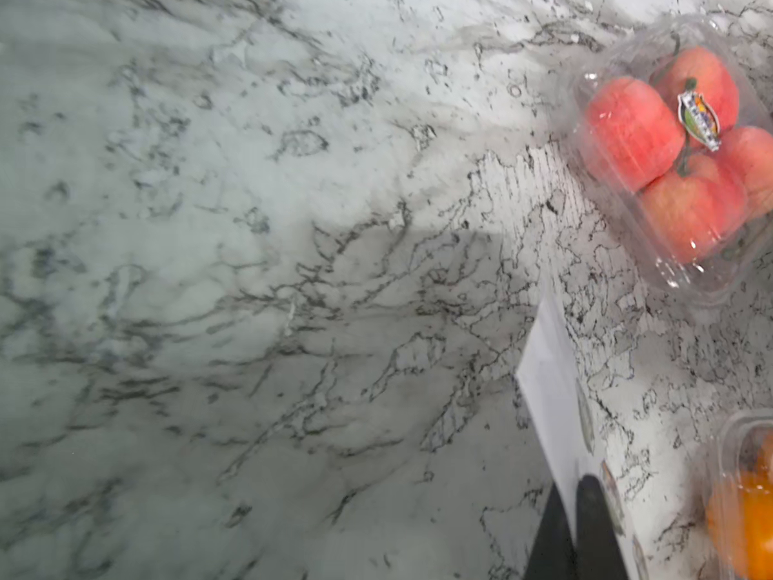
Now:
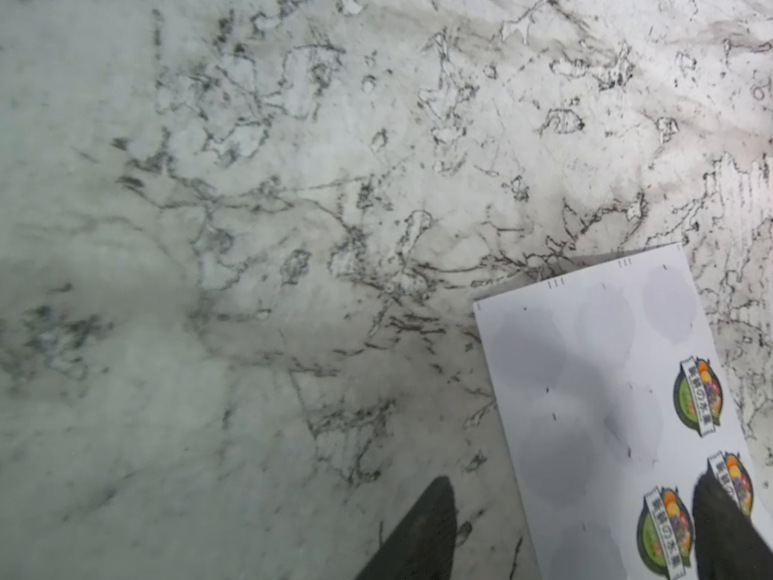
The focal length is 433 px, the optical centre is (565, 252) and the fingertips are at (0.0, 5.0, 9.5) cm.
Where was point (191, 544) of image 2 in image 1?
out of view
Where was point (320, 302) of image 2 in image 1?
out of view
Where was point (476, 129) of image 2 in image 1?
[192, 165]
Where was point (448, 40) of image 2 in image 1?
[140, 72]
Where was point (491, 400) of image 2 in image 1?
[250, 446]
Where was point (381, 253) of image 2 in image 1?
[76, 323]
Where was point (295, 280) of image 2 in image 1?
out of view
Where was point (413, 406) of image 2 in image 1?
[147, 478]
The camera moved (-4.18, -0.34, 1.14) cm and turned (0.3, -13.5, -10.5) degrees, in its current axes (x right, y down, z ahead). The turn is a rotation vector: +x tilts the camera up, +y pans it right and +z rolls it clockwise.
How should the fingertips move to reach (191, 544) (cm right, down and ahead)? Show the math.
Same point in image 1: out of view, so can't triangulate
Estimated depth ≈ 9.7 cm
Right of the camera ≈ -8.5 cm
Down from the camera ≈ 6.1 cm
From the fingertips = (right, down, depth) − fingertips = (-8.5, 6.1, 9.7) − (0.0, 5.0, 9.5) = (-8.5, 1.1, 0.2) cm
Between the fingers? no
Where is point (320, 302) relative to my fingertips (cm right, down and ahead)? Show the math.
Same point in image 1: out of view, so can't triangulate
Estimated depth ≈ 11.3 cm
Right of the camera = (x − centre x) × depth / focal length = (320 − 565) × 11.3 / 433 = -6.4 cm
Down from the camera = (y − centre y) × depth / focal length = (302 − 252) × 11.3 / 433 = 1.3 cm
From the fingertips = (right, down, depth) − fingertips = (-6.4, 1.3, 11.3) − (0.0, 5.0, 9.5) = (-6.4, -3.7, 1.8) cm
Between the fingers? no
